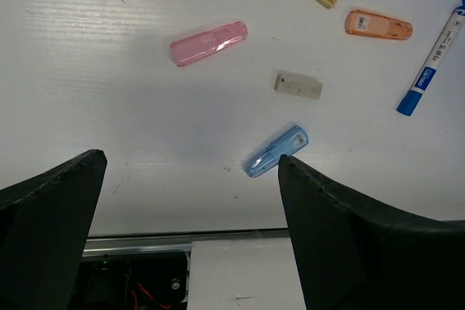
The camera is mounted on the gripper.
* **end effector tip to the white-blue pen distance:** 40 cm.
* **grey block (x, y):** (298, 84)
